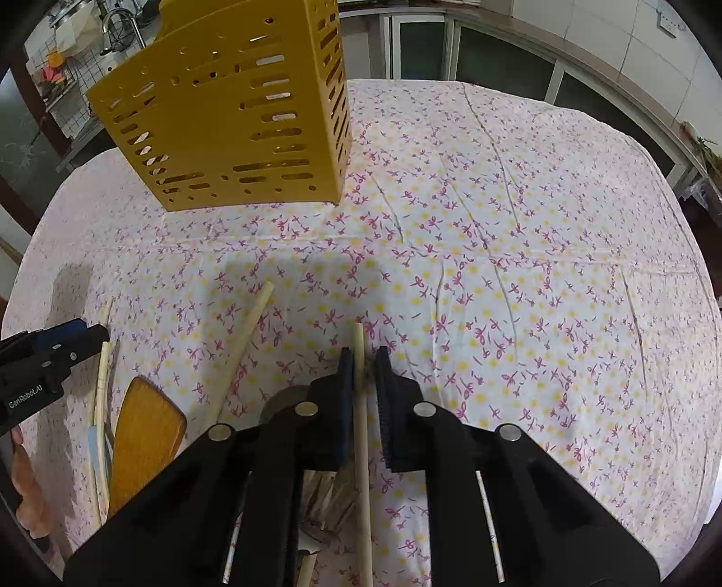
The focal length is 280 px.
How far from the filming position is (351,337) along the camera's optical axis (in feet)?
0.422

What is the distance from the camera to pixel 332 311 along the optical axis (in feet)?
0.442

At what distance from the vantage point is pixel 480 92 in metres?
0.220

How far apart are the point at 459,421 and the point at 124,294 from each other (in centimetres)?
21.7

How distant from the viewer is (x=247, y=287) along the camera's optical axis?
5.68 inches

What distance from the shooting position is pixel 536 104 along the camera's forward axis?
0.219m

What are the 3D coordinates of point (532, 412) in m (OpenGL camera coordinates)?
(0.081, -0.059, -0.103)

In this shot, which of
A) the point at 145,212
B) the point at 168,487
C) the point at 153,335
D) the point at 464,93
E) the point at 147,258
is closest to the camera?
the point at 168,487

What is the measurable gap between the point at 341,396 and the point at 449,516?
5.4cm

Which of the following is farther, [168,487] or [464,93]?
[464,93]

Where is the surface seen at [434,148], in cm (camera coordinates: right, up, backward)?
(5.4, 10.2, -18.1)

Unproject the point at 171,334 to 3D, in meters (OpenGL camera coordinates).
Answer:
(-0.110, -0.027, -0.134)

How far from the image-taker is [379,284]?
139 millimetres

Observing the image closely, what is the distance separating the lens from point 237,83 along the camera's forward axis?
94 mm

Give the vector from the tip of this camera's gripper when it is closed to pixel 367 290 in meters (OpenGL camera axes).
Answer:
(0.002, 0.035, -0.009)

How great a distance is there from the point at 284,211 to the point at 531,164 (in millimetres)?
187

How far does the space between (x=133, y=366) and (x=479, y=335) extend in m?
0.200

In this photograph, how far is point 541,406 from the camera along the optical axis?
0.104 meters

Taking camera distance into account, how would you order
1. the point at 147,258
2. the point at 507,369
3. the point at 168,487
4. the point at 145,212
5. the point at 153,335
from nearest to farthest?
the point at 168,487 < the point at 507,369 < the point at 153,335 < the point at 147,258 < the point at 145,212

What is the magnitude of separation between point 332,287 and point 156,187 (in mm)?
158

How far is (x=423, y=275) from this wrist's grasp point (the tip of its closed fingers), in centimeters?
5.3

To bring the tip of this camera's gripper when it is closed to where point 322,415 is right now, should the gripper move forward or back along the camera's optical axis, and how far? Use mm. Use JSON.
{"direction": "back", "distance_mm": 51}

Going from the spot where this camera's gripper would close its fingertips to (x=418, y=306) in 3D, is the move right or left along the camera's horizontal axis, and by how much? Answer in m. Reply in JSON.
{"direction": "right", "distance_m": 0.027}

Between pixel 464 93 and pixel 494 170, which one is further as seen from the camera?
pixel 464 93

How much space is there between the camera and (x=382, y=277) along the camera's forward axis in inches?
5.52

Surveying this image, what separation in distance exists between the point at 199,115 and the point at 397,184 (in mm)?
126

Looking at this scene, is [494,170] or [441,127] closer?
[494,170]
